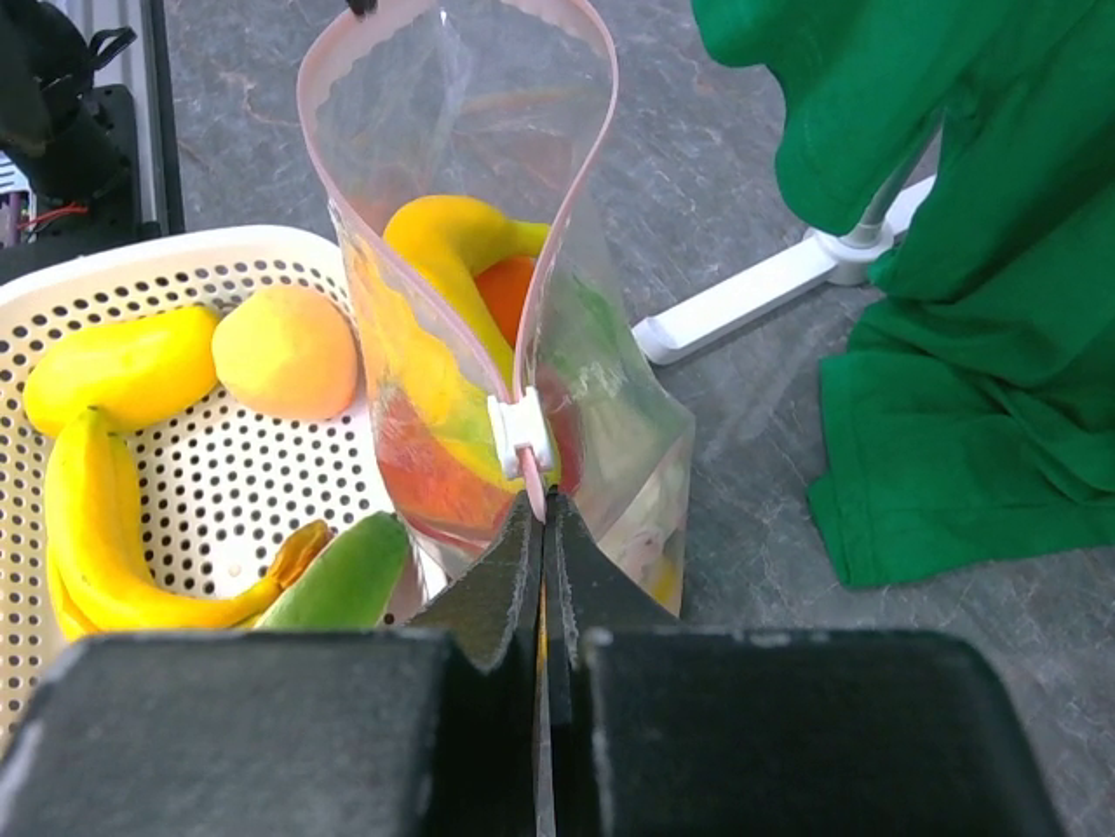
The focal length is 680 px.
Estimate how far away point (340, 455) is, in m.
0.430
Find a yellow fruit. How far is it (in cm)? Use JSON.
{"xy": [284, 349], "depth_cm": 38.4}
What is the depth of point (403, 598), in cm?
37.6
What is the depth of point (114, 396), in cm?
39.1
